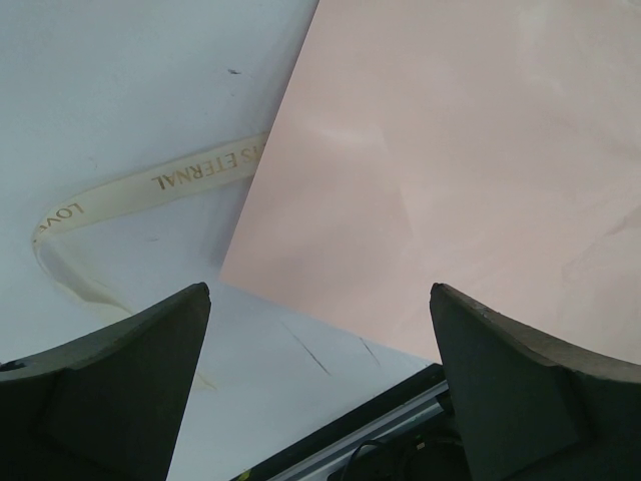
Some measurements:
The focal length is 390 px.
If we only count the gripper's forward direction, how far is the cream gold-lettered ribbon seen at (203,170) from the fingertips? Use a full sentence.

Counting only the direction the gripper points, the cream gold-lettered ribbon seen at (203,170) is ahead of the jaw tips by 4.7 in.

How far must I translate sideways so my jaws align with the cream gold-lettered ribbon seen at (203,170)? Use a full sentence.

For the fingers to line up with the cream gold-lettered ribbon seen at (203,170), the hand should shift 3.0 in to the left.

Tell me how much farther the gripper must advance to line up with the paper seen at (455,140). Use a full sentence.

Along the gripper's pointing direction, the paper seen at (455,140) lies ahead of the fingertips by 5.2 in.

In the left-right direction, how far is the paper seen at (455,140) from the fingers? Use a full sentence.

I need to move sideways to line up with the paper seen at (455,140), and the move is 3.5 in to the right.

